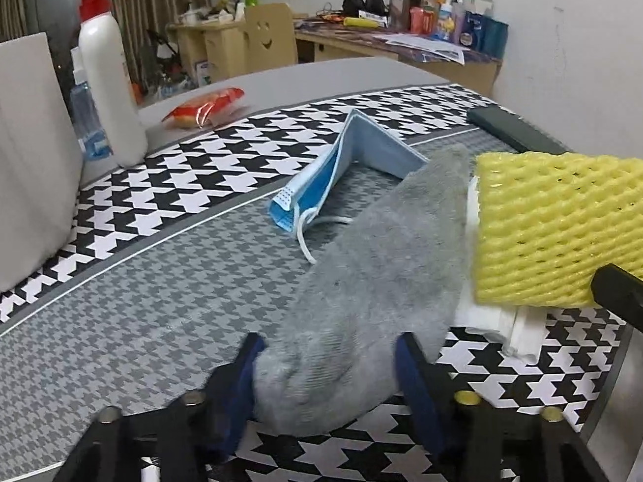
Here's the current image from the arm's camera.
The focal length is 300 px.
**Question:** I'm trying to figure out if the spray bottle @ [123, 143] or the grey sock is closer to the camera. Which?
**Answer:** In this photo, of the spray bottle @ [123, 143] and the grey sock, the one closer to the camera is the grey sock.

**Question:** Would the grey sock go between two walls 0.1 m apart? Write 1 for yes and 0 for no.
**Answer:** 1

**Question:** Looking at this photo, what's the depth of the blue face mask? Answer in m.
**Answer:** The depth of the blue face mask is 0.193 m.

